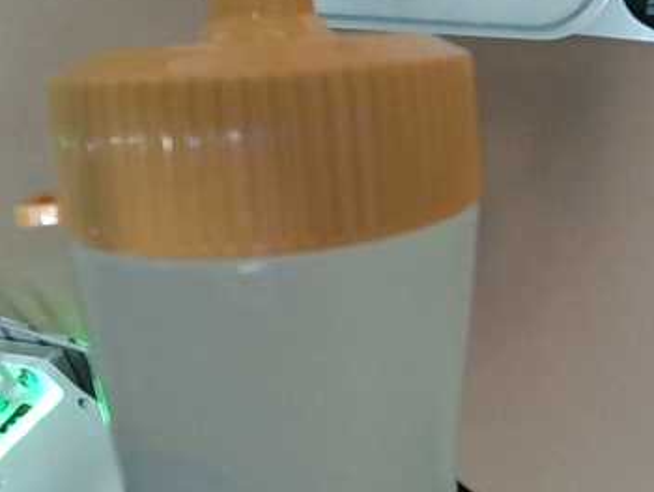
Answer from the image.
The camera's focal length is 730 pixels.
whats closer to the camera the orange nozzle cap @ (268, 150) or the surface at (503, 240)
The orange nozzle cap @ (268, 150) is in front.
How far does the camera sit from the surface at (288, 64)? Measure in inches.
Approximately 2.8 in.
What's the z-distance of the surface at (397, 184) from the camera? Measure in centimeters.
The camera is 7.7 cm from the surface at (397, 184).
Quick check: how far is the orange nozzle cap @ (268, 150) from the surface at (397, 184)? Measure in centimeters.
Close to 1.5 cm.
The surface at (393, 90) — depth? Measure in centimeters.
Roughly 7.5 cm.
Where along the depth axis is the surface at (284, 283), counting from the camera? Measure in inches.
3.0 in, roughly.
